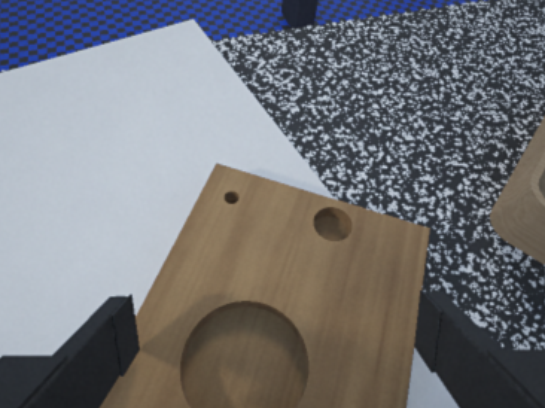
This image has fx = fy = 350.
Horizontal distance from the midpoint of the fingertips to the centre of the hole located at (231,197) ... 7 centimetres
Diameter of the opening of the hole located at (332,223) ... 2 centimetres
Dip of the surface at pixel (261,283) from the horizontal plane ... 0°
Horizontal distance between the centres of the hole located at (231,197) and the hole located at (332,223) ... 5 centimetres
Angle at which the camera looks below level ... 57°
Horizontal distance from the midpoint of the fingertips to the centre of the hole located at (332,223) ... 6 centimetres
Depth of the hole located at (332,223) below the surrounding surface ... 1 centimetre
